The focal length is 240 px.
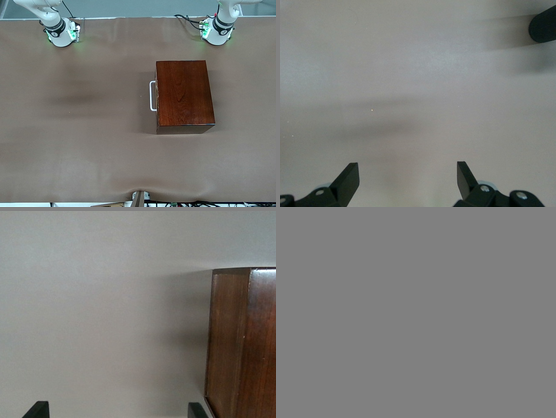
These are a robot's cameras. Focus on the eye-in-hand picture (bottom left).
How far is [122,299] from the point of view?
1.981 ft

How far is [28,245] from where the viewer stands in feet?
1.93

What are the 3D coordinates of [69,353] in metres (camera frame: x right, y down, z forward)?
(-0.185, 0.106, 0.630)

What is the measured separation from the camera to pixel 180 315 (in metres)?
0.61

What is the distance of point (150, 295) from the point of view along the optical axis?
60.0cm

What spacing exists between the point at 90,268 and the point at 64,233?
0.11m

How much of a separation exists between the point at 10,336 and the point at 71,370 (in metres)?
0.19

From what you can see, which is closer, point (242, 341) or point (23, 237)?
point (242, 341)

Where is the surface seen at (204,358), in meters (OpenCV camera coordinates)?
(0.176, 0.116, 0.623)

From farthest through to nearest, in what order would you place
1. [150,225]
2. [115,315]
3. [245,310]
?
1. [115,315]
2. [150,225]
3. [245,310]

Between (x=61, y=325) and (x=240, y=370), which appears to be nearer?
(x=240, y=370)

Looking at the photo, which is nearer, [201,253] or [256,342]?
[256,342]

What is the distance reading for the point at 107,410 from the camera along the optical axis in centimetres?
65.5

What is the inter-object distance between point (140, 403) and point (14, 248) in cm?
52.4

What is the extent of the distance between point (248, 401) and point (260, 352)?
0.09 m

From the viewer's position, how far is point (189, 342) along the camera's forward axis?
0.62m

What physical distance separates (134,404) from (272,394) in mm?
362

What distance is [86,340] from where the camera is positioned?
2.046 feet

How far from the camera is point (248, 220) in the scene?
1.858 ft

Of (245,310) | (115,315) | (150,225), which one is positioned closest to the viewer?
(245,310)

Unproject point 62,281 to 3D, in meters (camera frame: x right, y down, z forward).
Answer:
(-0.193, -0.083, 0.600)

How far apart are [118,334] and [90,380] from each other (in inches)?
6.19

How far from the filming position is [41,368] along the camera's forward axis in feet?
2.10
